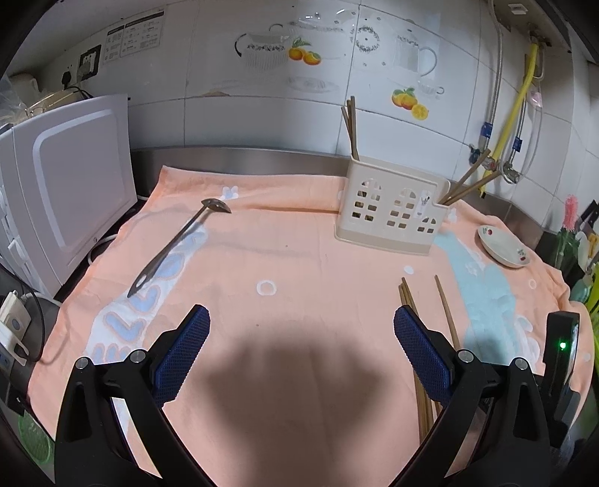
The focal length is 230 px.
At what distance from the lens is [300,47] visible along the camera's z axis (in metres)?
0.328

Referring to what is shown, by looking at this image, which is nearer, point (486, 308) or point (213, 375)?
point (213, 375)

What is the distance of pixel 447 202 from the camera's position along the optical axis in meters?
0.349

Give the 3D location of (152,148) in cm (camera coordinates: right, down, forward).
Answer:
(-33.4, -21.0, 40.7)

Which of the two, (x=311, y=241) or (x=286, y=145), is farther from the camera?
(x=286, y=145)

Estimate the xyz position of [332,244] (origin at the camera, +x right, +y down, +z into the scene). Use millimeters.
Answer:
(52, 5, 389)

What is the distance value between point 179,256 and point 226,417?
21.9 cm

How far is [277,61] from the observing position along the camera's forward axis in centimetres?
34.4

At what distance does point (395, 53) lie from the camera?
331mm

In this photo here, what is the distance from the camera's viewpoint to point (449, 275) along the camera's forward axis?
35.9cm

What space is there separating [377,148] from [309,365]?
44.6 cm

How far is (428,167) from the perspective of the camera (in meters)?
0.488

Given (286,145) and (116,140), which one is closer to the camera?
(116,140)

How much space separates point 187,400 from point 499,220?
0.819 m

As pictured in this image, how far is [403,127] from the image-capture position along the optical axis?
432mm

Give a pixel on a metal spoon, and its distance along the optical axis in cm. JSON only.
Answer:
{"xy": [165, 252], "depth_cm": 29.1}

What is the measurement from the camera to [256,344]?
0.720 ft

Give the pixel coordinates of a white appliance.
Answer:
(67, 187)

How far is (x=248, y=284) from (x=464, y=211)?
0.577m
